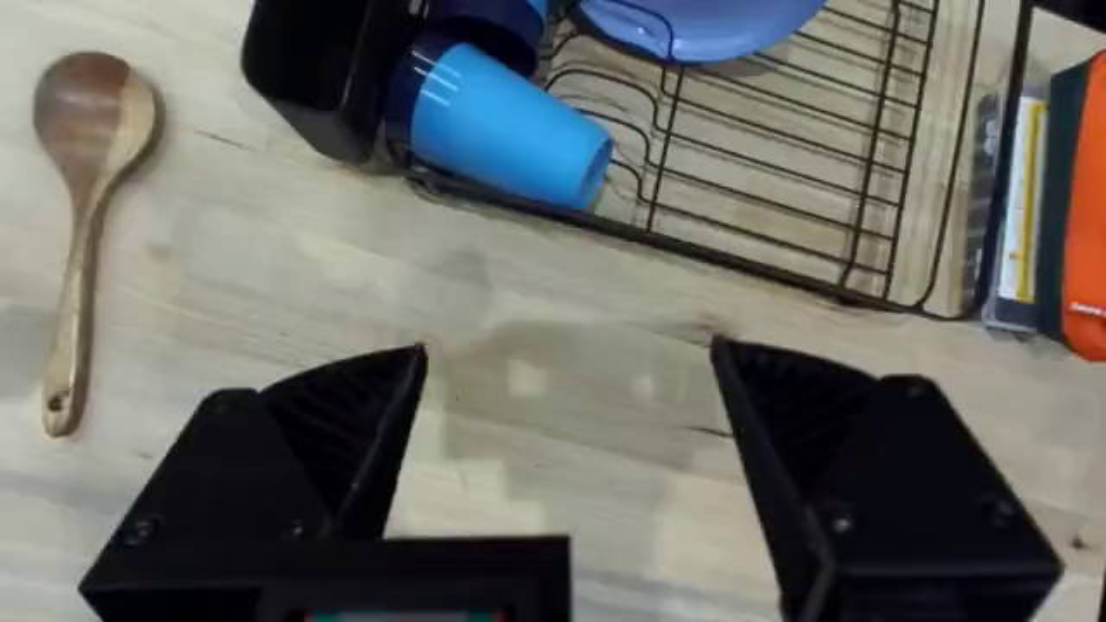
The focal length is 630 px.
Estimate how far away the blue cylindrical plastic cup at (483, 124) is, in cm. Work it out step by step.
Physical size ≈ 13.2 cm
Endpoints: (395, 70), (595, 194)
Apparent size = √((595 − 395)² + (194 − 70)²) = 235 px
Depth = focal length × physical size / apparent size = 630 × 13.2 / 235 = 35.4 cm
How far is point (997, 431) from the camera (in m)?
0.49
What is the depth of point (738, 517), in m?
0.46
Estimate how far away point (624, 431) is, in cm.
44.9
